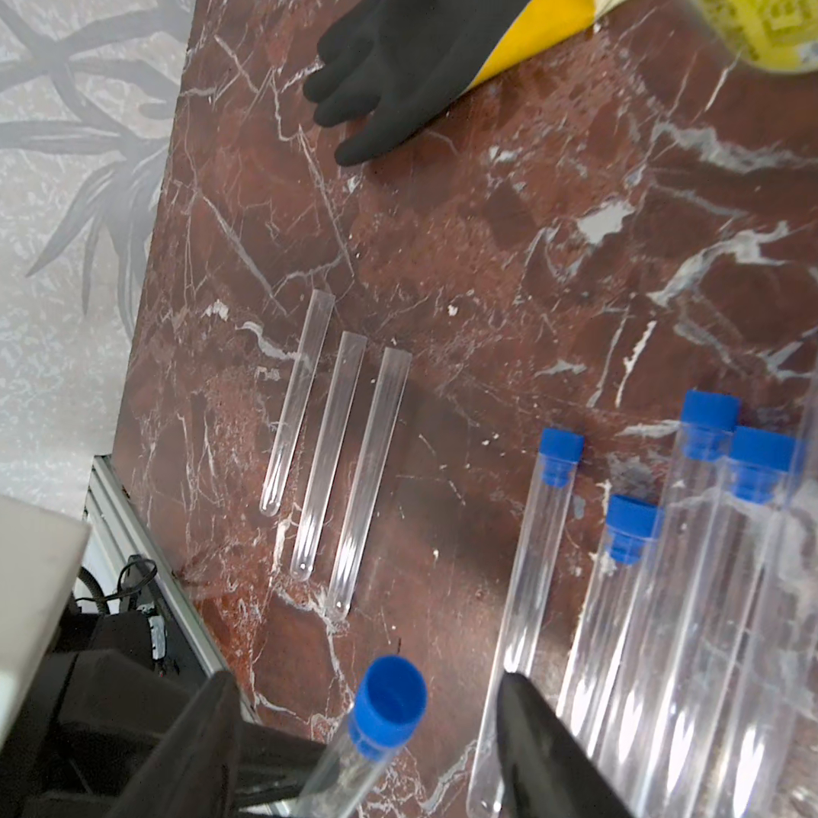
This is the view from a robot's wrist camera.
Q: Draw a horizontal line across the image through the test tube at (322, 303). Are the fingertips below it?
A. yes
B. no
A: A.
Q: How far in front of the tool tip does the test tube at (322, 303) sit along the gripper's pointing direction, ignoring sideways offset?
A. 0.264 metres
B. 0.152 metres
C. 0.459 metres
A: A.
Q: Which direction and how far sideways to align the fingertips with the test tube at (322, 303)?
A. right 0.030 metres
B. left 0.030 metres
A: B.
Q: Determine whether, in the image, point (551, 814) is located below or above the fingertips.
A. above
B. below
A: B.
